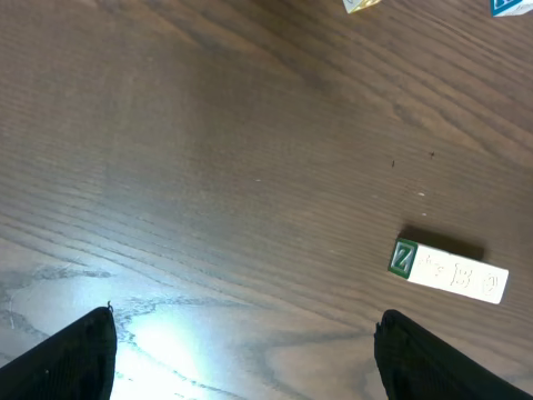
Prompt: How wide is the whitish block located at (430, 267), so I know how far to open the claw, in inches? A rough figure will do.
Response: approx. 1 in

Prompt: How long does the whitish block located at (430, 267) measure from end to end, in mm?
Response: approx. 94 mm

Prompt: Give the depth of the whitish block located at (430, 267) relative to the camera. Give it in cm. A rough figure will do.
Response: approx. 28 cm

